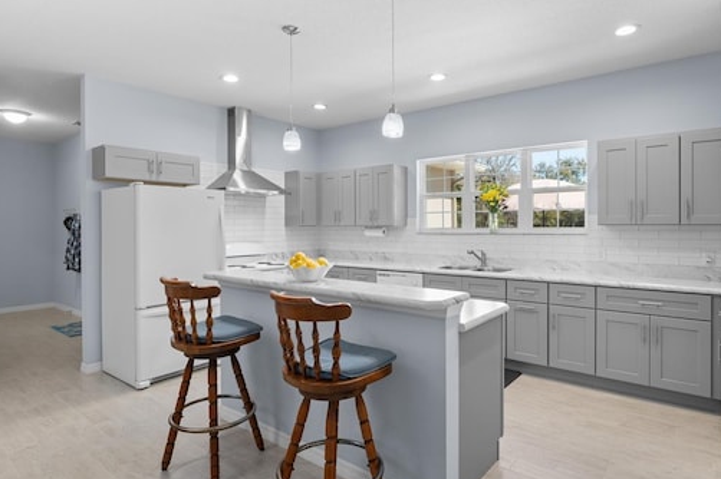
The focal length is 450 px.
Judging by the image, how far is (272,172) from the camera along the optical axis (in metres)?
6.20

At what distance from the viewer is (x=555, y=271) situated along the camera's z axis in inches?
176

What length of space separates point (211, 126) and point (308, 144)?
157 centimetres

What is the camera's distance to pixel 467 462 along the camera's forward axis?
2347 mm

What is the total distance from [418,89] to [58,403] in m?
4.29

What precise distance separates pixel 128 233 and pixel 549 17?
3.83 m

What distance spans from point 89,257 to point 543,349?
436 cm

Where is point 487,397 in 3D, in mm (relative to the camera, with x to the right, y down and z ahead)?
(702, 869, 2482)

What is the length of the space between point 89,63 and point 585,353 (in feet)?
16.5

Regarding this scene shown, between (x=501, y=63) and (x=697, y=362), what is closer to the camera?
(x=697, y=362)

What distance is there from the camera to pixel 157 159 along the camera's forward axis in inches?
185

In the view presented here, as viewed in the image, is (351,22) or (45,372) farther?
(45,372)

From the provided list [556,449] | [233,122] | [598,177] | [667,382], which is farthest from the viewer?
[233,122]

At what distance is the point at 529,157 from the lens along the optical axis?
476 cm

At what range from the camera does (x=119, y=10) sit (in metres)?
3.12

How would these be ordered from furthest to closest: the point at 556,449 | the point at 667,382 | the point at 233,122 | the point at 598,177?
the point at 233,122 → the point at 598,177 → the point at 667,382 → the point at 556,449

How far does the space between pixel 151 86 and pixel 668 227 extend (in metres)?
5.17

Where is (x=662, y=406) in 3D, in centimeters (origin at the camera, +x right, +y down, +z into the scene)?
(232, 128, 340)

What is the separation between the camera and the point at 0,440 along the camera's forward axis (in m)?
3.16

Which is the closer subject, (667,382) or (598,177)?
(667,382)

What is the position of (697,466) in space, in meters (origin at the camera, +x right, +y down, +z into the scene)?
(1.92, 1.30, 2.52)

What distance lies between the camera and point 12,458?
292 centimetres

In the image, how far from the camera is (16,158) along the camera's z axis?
7680 mm
